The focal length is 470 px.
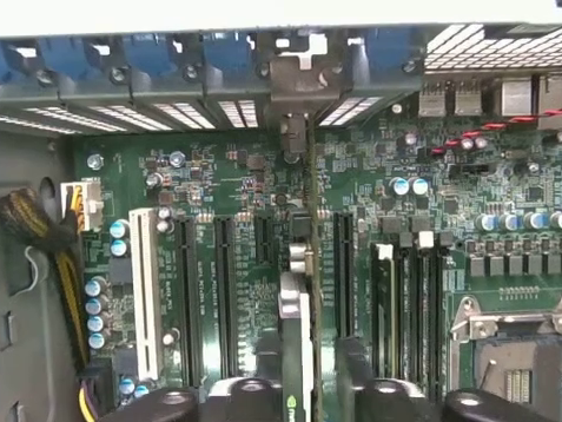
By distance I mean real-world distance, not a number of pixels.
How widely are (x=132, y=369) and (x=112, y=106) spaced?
0.501ft

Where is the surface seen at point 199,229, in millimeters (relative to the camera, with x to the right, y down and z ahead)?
(-42, 9, 243)

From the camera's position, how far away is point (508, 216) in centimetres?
23.9

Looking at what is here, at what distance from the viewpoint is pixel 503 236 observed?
0.25m

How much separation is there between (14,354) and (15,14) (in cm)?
15.3

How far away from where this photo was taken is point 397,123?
0.24 metres

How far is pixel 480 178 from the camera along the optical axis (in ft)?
0.80

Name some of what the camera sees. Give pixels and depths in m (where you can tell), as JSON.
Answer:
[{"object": "empty processor socket", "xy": [518, 353], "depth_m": 0.250}, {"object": "gpu", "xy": [309, 312]}, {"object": "blue clips", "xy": [141, 52], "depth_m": 0.117}]

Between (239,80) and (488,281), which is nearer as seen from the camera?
(239,80)

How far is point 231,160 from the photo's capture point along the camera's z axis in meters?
0.24

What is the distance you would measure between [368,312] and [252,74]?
160 millimetres

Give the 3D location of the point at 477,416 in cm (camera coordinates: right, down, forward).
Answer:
(4.0, 4.2, 9.3)

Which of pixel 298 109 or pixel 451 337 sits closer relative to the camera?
pixel 298 109

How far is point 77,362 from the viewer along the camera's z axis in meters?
0.24

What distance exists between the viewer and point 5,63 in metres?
0.12

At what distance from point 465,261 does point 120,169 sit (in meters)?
0.19

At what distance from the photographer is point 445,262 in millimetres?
246

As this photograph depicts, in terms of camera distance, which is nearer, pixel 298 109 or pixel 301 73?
pixel 301 73
